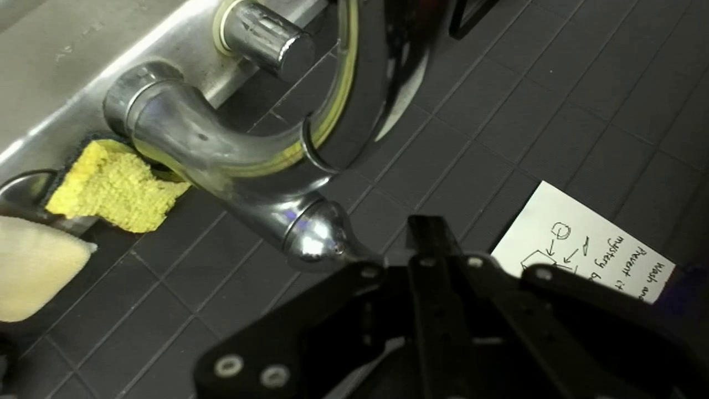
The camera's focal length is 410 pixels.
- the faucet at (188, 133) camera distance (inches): 9.8
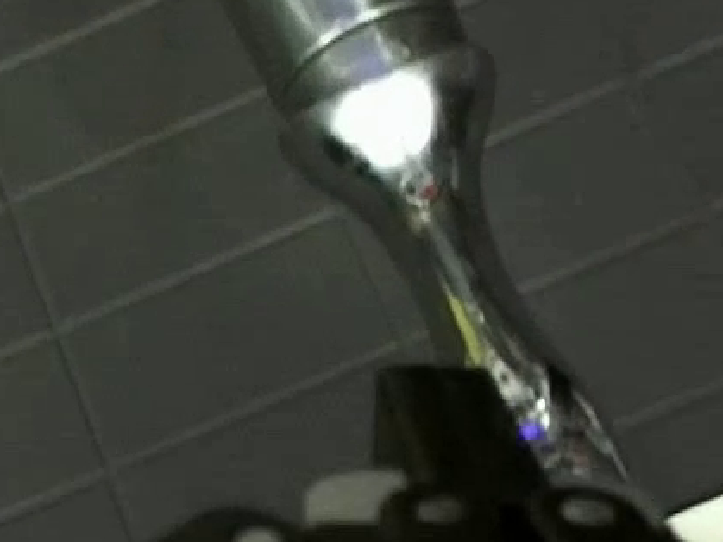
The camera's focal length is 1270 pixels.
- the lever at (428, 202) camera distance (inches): 10.1
